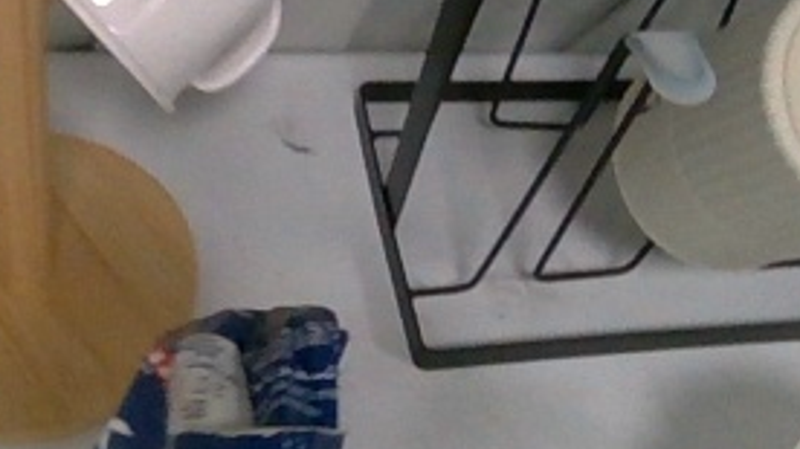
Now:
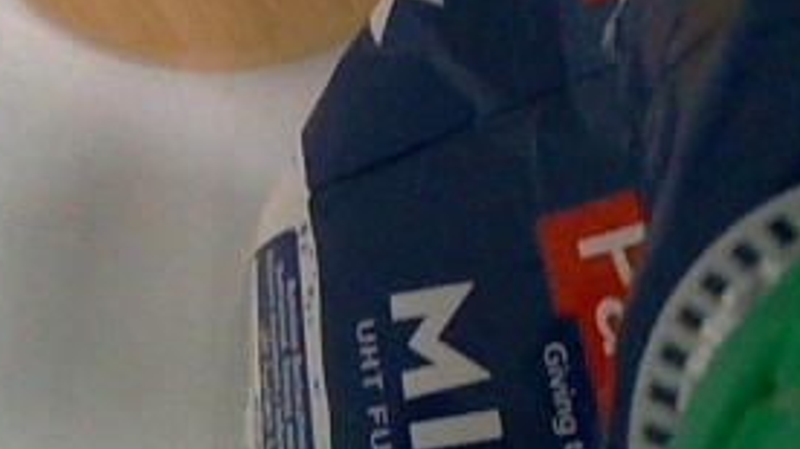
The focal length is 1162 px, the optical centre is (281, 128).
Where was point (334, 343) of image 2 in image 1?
out of view
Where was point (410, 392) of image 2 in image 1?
out of view
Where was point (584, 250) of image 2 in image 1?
out of view
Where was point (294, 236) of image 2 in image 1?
out of view
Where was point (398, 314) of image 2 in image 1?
out of view
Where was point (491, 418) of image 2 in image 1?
out of view
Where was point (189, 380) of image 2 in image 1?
out of view
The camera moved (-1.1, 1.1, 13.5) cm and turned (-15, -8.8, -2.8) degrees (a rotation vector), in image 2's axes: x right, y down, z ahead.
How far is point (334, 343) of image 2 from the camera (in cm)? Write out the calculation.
Match in image 1: out of view, so can't triangulate
Depth by eye ≈ 13.4 cm
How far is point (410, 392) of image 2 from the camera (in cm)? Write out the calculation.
Match in image 1: out of view, so can't triangulate
Depth by eye ≈ 12.5 cm
